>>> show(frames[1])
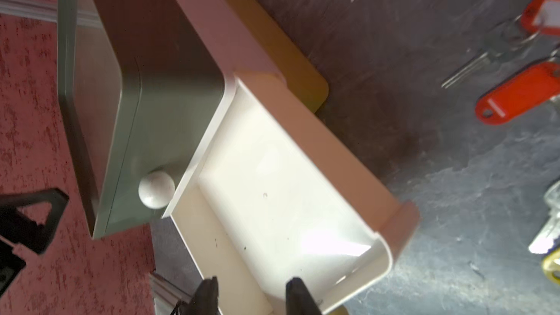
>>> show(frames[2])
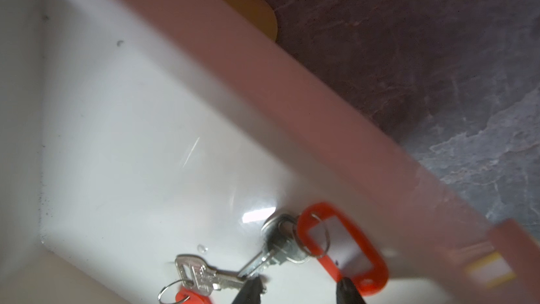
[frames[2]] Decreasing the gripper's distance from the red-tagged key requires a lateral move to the right.
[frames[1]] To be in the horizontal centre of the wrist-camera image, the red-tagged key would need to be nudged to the left.
